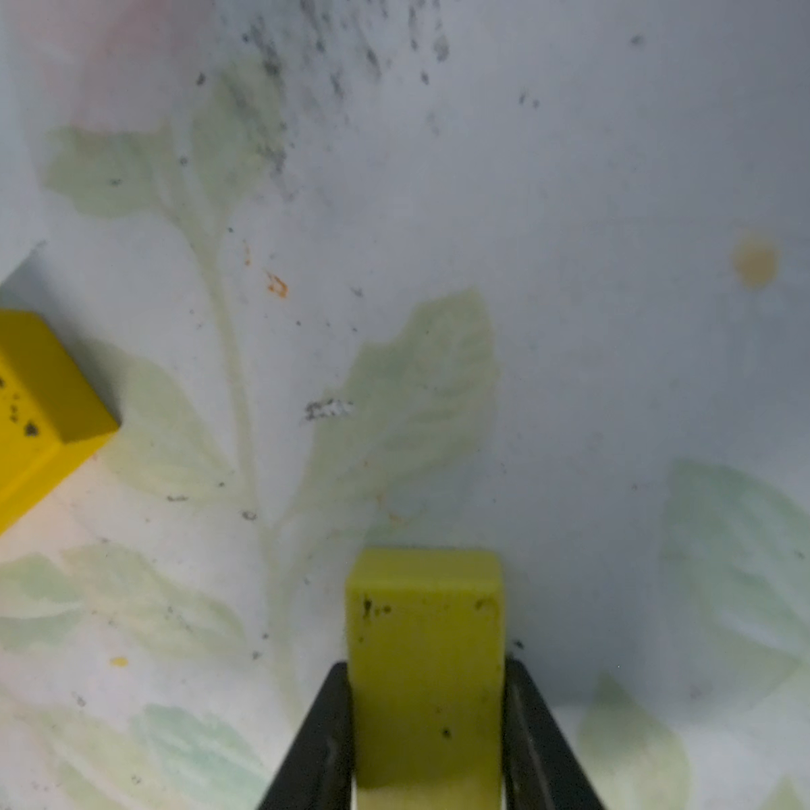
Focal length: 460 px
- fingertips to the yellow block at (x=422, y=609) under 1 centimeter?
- no
